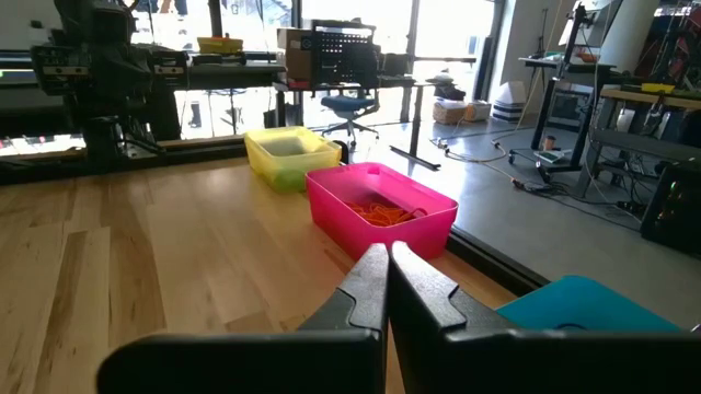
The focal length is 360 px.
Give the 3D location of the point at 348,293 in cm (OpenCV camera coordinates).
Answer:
(-0.2, 1.9, 7.1)

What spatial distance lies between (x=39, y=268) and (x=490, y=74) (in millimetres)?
5351

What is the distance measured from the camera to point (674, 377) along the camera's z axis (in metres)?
0.035

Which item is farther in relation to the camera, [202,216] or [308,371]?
[202,216]

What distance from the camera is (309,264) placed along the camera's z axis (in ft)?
1.348

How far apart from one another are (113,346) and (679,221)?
2841mm

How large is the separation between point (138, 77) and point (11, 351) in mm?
328

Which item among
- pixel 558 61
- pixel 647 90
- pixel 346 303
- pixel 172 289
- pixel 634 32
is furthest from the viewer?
pixel 558 61

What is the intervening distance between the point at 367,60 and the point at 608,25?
174.0cm

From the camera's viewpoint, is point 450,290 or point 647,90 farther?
point 647,90

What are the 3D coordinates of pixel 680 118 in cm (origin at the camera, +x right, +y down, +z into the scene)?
(228.0, -56.0, 248.8)

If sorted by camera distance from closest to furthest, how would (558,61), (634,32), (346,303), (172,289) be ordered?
1. (346,303)
2. (172,289)
3. (634,32)
4. (558,61)

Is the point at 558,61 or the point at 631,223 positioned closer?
the point at 631,223

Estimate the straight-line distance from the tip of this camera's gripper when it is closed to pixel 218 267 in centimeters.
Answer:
33.6

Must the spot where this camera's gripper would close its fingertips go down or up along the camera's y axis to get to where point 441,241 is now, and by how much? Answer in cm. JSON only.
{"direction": "down", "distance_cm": 3.3}

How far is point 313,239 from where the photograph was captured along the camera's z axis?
18.20 inches

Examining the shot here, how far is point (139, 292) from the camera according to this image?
351 millimetres

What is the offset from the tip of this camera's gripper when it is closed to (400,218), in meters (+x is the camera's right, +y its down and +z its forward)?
(0.047, 0.009, 0.367)

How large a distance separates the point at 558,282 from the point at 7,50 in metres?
3.313

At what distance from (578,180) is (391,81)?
181.2cm

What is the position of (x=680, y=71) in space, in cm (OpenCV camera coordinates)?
(233.6, -91.4, 255.1)

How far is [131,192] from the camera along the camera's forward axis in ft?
1.852

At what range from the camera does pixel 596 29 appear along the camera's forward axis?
2.632 metres

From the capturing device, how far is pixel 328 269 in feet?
1.325

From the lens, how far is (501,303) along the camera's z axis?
364 mm

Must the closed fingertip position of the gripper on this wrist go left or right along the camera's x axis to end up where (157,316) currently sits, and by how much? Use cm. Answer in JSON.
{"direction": "left", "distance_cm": 19.4}

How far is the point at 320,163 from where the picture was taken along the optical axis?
59.3cm
